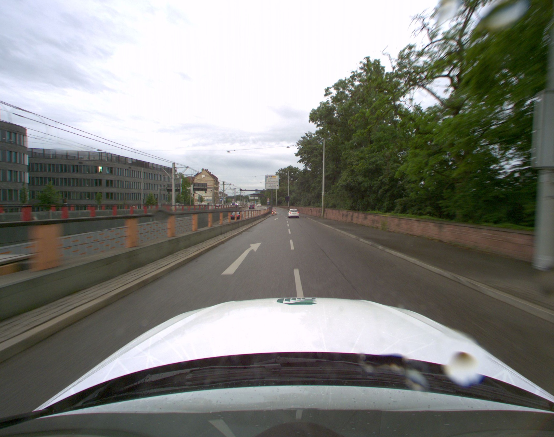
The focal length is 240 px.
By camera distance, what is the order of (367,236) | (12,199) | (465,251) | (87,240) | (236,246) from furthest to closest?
(12,199)
(87,240)
(367,236)
(236,246)
(465,251)

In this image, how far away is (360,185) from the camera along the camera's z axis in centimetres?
2153

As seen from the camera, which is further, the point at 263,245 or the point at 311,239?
the point at 311,239

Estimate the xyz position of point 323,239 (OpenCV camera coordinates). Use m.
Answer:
(2.40, 1.01, 11.83)

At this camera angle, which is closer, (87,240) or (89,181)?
(87,240)

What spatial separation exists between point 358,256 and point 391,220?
8.18 meters

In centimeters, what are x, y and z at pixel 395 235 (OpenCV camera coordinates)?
(607, 84, 1175)

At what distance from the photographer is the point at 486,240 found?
23.6ft

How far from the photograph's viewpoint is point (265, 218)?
34.9 meters

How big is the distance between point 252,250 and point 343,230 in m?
8.12

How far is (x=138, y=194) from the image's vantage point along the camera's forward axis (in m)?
82.3

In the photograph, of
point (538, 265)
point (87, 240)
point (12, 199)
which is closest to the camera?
point (538, 265)

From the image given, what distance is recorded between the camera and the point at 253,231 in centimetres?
1613

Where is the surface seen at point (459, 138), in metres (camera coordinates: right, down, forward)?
(6.89, -2.98, 8.35)

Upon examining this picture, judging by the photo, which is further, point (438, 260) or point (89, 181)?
point (89, 181)

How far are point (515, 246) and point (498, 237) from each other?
0.58 m

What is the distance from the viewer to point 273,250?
8764 millimetres

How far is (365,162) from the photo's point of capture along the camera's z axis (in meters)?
20.5

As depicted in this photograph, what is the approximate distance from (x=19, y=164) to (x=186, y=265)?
6606cm

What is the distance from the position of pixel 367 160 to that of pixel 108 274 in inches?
766

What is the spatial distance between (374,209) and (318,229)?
787cm

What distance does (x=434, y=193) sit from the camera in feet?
47.7

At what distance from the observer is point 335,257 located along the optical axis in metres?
7.20
